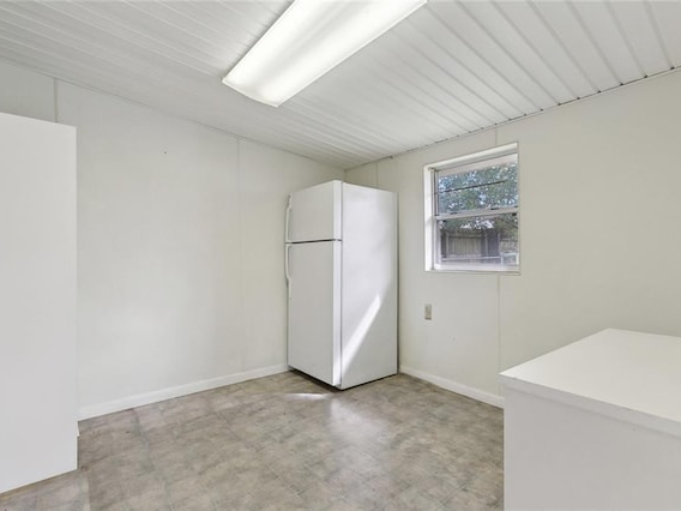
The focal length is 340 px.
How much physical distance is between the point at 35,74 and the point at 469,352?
3.92 m

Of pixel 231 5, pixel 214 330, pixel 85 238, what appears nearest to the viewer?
pixel 231 5

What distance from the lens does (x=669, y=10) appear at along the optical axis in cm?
153

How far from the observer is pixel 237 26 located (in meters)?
1.76

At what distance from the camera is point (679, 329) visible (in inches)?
77.0

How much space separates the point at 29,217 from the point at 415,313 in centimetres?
306

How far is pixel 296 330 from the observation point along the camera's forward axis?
3521 mm

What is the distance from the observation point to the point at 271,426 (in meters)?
2.46

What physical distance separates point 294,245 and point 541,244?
7.40 feet

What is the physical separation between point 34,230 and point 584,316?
3.46 m

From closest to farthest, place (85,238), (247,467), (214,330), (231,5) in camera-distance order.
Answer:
(231,5), (247,467), (85,238), (214,330)

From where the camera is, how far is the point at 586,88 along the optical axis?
2201mm

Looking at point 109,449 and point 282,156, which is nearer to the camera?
point 109,449

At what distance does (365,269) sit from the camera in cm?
331

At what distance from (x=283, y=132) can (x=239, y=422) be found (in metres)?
2.49

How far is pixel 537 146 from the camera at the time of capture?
258cm

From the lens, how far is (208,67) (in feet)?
7.03

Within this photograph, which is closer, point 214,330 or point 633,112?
point 633,112

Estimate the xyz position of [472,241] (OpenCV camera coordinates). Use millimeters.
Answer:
(1229, -127, 3122)

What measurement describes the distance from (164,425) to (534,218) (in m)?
3.17

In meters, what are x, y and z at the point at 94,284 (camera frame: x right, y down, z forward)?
(-1.88, 0.22, 2.58)

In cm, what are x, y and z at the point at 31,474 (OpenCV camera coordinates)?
(-168, 119, 184)
